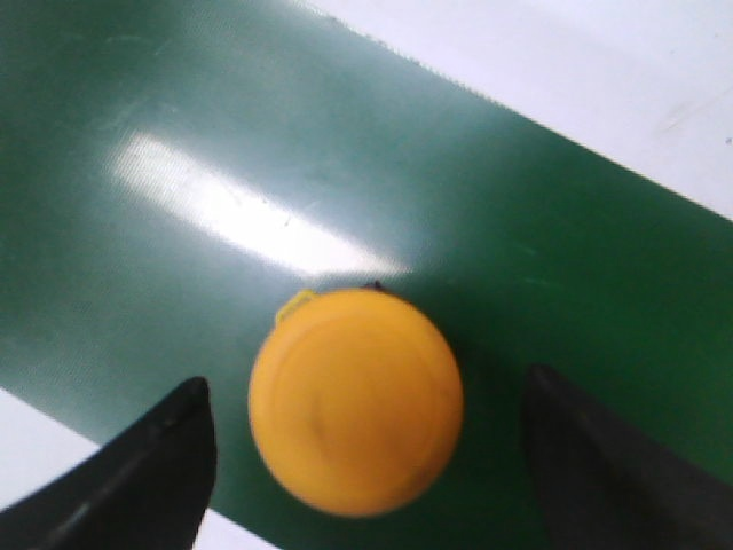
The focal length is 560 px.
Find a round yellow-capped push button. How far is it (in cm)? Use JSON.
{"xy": [356, 399], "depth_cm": 10.9}
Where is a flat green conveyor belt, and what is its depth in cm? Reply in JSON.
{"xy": [538, 251], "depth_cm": 17.3}
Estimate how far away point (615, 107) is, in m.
0.25
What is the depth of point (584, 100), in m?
0.25
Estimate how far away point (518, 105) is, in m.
0.25
